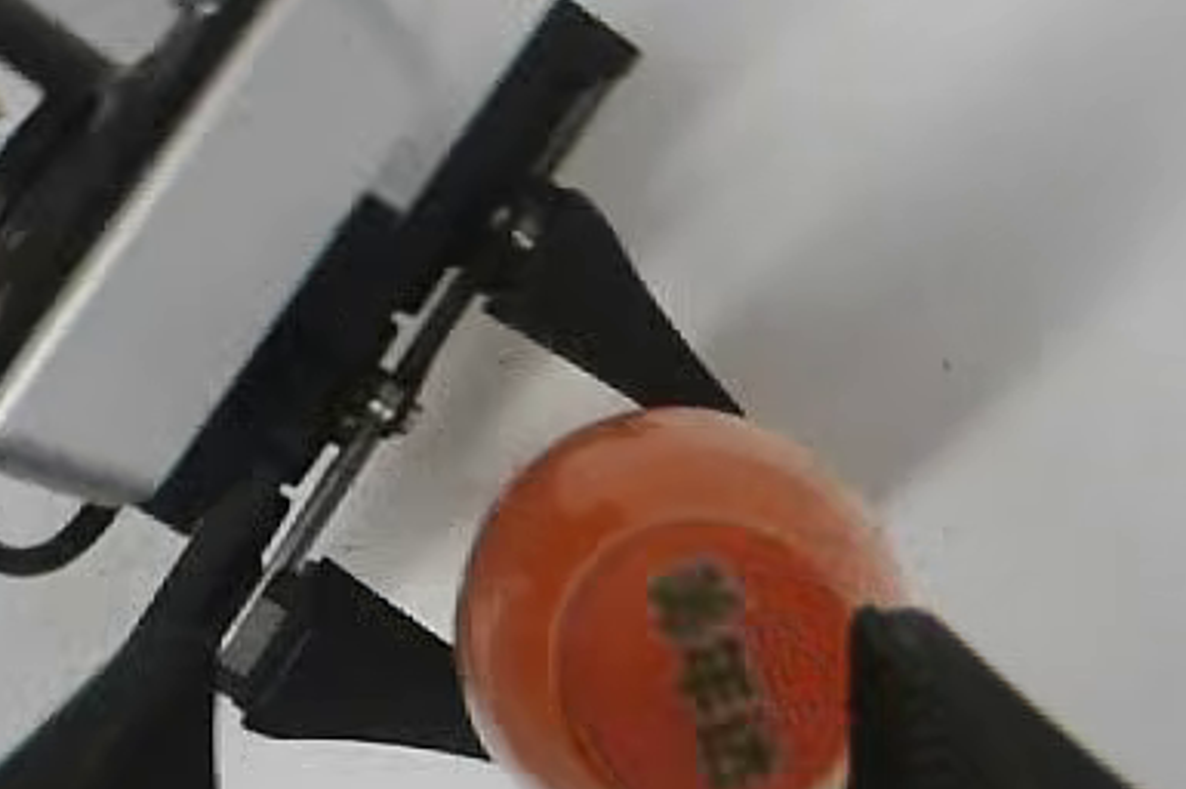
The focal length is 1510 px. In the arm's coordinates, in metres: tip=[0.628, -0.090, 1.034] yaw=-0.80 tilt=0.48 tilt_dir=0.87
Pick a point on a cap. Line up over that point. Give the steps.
Cap: at (697, 633)
Spot straight below the gripper: (549, 690)
Offset right in the picture ≈ 0.014 m
Offset up in the picture ≈ 0.006 m
Picture right, in the arm's axes = (cos(yaw), sin(yaw)) = (cos(-0.80), sin(-0.80)) = (0.697, -0.717)
Picture up, in the arm's axes = (-sin(yaw), cos(yaw)) = (0.717, 0.697)
Move = offset right * picture right + offset up * picture up = 0.014 * (0.697, -0.717) + 0.006 * (0.717, 0.697) = (0.014, -0.006) m
New position = tip + move = (0.628, -0.090) + (0.014, -0.006) = (0.642, -0.096) m
Distance to move = sqrt(0.014^2 + (-0.006)^2) = 0.015 m
Already lined up (within 0.02 m)? 0.015 < 0.02, so yes
